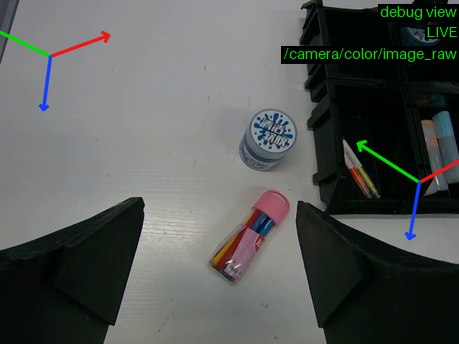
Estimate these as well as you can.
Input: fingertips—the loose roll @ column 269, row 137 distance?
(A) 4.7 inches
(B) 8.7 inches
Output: (B) 8.7 inches
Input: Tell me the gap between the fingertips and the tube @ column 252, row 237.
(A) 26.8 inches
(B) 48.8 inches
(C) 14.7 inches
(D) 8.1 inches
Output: (D) 8.1 inches
